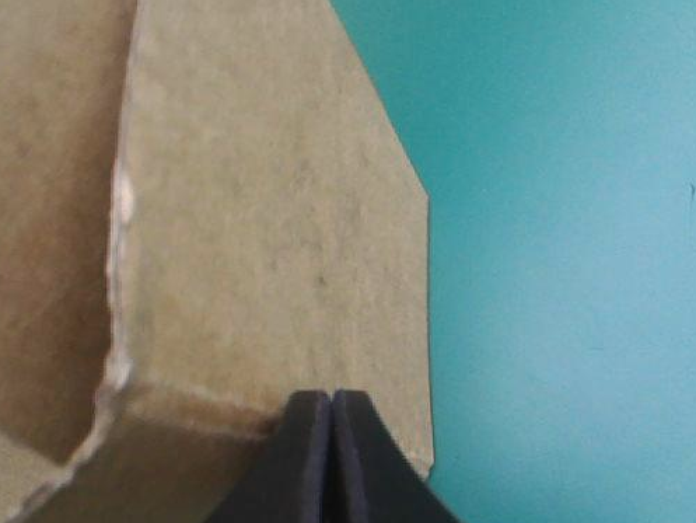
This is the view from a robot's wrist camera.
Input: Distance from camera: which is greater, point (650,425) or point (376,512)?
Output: point (650,425)
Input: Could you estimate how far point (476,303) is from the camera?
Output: 0.258 m
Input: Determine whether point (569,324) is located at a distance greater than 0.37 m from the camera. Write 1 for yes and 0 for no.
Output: 0
